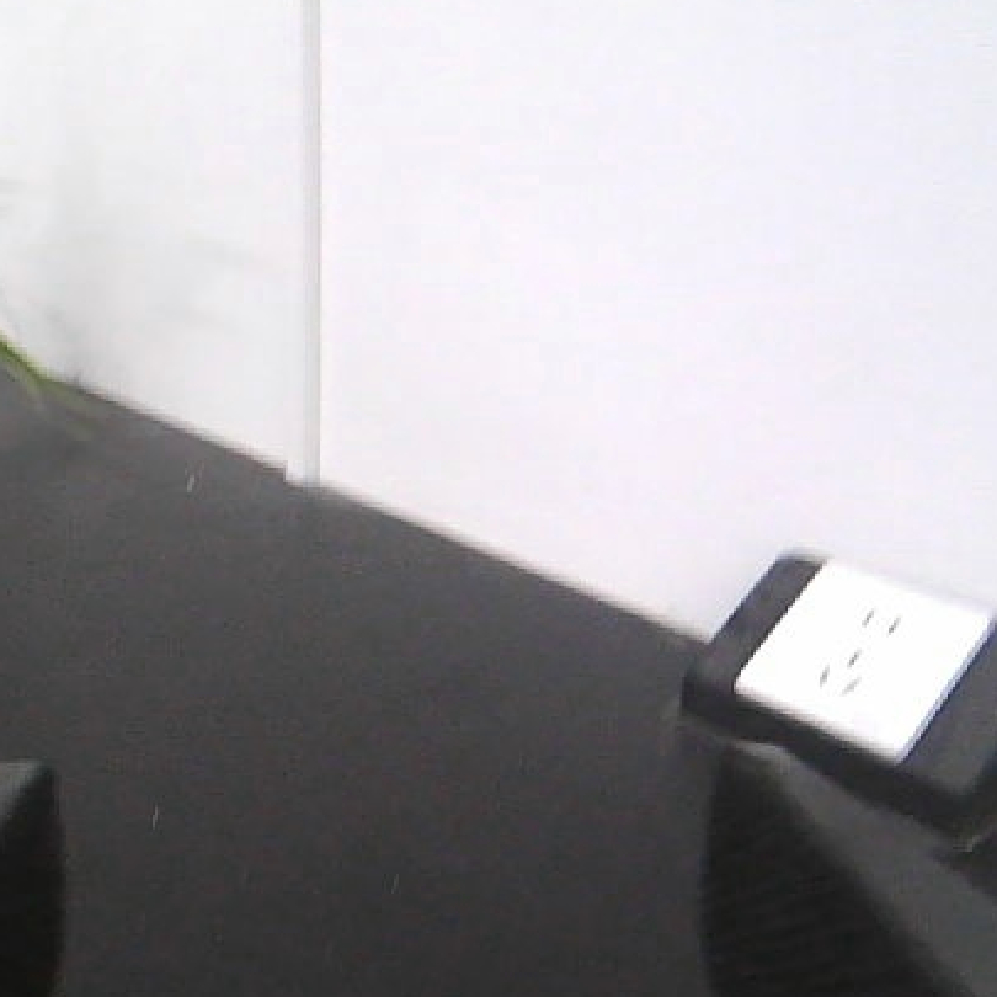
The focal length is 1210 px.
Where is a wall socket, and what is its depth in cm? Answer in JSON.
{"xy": [860, 663], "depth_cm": 57.5}
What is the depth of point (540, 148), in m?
0.726
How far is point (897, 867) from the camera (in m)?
0.096
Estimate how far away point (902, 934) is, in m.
0.085
